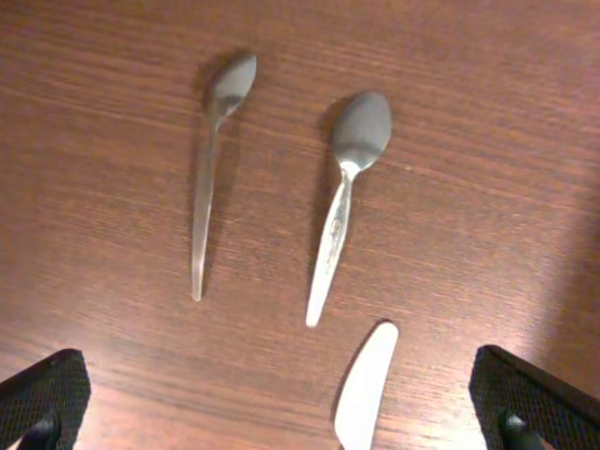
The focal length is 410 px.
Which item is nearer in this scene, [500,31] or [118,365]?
[500,31]

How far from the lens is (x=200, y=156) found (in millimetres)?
221

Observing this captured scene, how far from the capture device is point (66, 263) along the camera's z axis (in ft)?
0.77

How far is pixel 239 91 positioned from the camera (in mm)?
215

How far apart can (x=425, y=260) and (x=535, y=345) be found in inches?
3.19

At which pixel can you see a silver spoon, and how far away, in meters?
(338, 213), 0.224 meters

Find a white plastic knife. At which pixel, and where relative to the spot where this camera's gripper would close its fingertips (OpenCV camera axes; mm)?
(363, 398), offset (42, 68, 146)

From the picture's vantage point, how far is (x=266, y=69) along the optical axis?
21.5 centimetres

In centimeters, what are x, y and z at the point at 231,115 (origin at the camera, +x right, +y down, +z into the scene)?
(-3.7, -5.9, 21.9)

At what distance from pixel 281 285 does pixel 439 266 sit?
89mm

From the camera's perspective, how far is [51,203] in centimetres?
22.8

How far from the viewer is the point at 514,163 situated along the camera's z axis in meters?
0.22

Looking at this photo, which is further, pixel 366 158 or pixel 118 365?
pixel 118 365

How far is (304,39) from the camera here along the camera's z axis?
21.2 cm

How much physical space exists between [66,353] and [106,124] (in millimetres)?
167

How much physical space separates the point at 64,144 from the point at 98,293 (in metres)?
0.09

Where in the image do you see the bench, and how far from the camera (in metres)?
(31, 150), 0.225 metres

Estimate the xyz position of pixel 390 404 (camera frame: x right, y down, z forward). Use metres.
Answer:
(0.053, 0.106, 0.242)

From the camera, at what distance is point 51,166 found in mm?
225

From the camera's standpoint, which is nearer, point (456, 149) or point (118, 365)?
point (456, 149)
